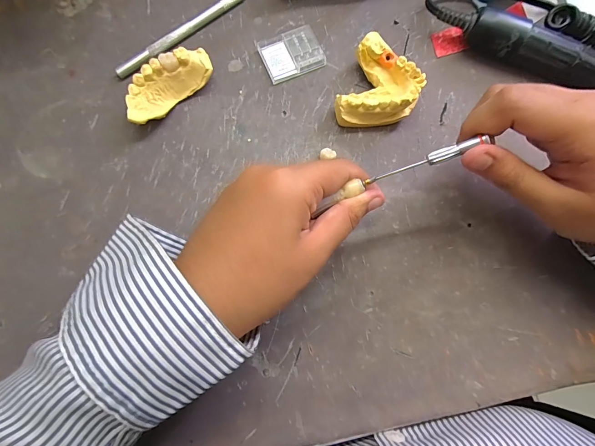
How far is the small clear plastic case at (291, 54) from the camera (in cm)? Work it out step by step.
Opposite edges: (264, 65), (319, 44)
Physical size parallel to the image plane ~ 4.5 cm
Size in the image = sqrt((319 - 264)**2 + (65 - 44)**2) = 59 px
Focal length ~ 330 px
Distance from the camera = focal length * physical size / size in the image = 330 * 4.5 / 59 = 25.2 cm
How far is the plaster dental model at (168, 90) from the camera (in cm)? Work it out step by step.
Opposite edges: (126, 116), (207, 54)
Physical size parallel to the image plane ~ 7.3 cm
Size in the image = sqrt((207 - 126)**2 + (116 - 54)**2) = 102 px
Distance from the camera = focal length * physical size / size in the image = 330 * 7.3 / 102 = 23.6 cm
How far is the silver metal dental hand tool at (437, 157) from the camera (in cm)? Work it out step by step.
Opposite edges: (363, 183), (493, 137)
Physical size parallel to the image plane ~ 7.3 cm
Size in the image = sqrt((493 - 363)**2 + (183 - 137)**2) = 138 px
Distance from the camera = focal length * physical size / size in the image = 330 * 7.3 / 138 = 17.5 cm
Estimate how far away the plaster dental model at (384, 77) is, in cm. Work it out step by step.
Opposite edges: (383, 38), (339, 125)
Physical size parallel to the image plane ~ 7.0 cm
Size in the image = sqrt((383 - 339)**2 + (125 - 38)**2) = 97 px
Distance from the camera = focal length * physical size / size in the image = 330 * 7.0 / 97 = 23.8 cm
